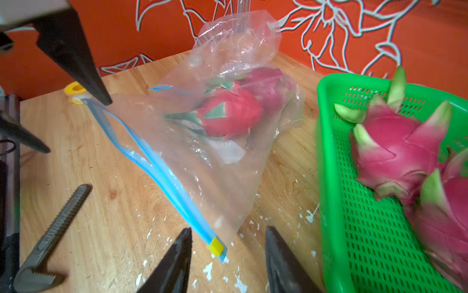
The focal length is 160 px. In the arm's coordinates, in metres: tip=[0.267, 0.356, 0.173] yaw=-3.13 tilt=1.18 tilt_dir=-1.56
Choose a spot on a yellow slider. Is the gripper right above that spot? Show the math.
Yellow slider: pixel (215, 246)
Where the gripper would land: (227, 269)
Error right in the picture: about -0.013 m
Error up in the picture: about 0.010 m
Picture right, in the arm's axes = (cos(yaw), sin(yaw)) = (cos(-3.13), sin(-3.13)) = (-1.000, -0.012)
Picture up, in the arm's axes = (-sin(yaw), cos(yaw)) = (0.012, -1.000)
Move = error right * picture right + error up * picture up = -0.013 * (-1.000, -0.012) + 0.010 * (0.012, -1.000) = (0.013, -0.010) m
Target = tip + move = (0.267, 0.356) + (0.013, -0.010) = (0.280, 0.346) m
Distance to move = sqrt(0.013^2 + (-0.010)^2) = 0.016 m
Lined up (within 0.02 m)? 0.016 < 0.02, so yes
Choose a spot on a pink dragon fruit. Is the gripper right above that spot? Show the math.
Pink dragon fruit: pixel (230, 114)
Where the gripper would land: (227, 269)
Error right in the picture: about 0.000 m
Error up in the picture: about 0.190 m
Picture right, in the arm's axes = (cos(yaw), sin(yaw)) = (cos(-3.13), sin(-3.13)) = (-1.000, -0.012)
Picture up, in the arm's axes = (-sin(yaw), cos(yaw)) = (0.012, -1.000)
Move = error right * picture right + error up * picture up = 0.000 * (-1.000, -0.012) + 0.190 * (0.012, -1.000) = (0.002, -0.190) m
Target = tip + move = (0.267, 0.356) + (0.002, -0.190) = (0.269, 0.166) m
Distance to move = sqrt(0.002^2 + (-0.190)^2) = 0.190 m
Lined up (within 0.02 m)? 0.190 >= 0.02, so no
